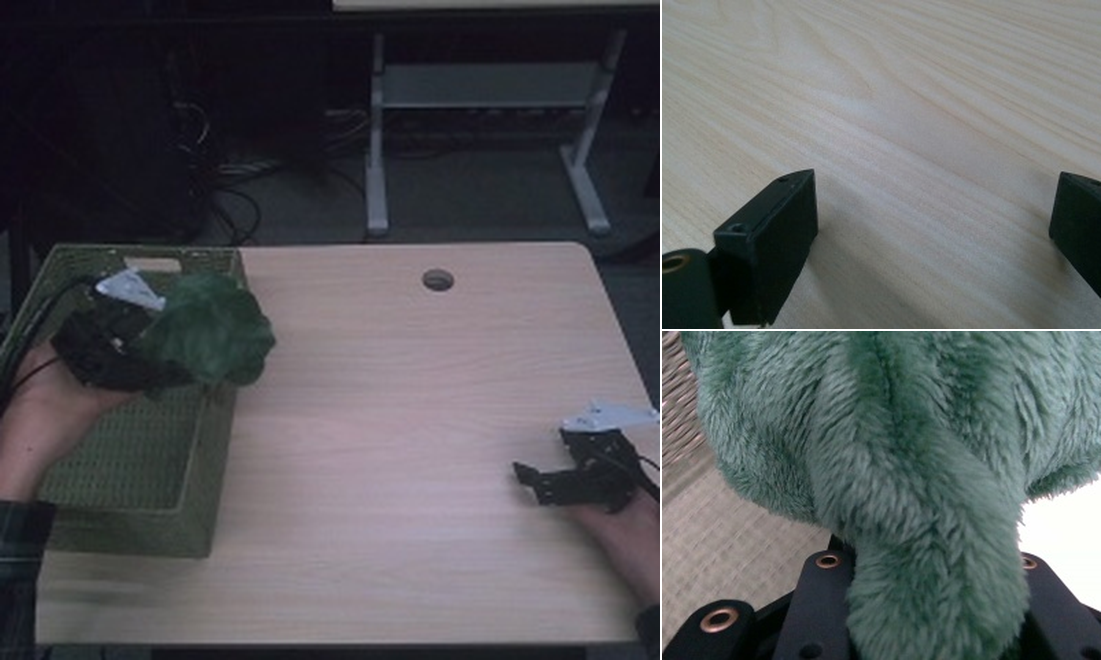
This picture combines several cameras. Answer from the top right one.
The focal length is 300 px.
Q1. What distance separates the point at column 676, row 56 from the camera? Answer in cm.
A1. approx. 15cm

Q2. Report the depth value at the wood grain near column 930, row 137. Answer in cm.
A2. approx. 12cm

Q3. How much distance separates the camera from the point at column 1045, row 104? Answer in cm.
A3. approx. 12cm

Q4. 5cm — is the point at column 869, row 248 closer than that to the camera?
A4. no

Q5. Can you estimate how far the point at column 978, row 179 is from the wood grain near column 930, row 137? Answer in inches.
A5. approx. 1in

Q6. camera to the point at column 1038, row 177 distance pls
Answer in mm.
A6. approx. 108mm

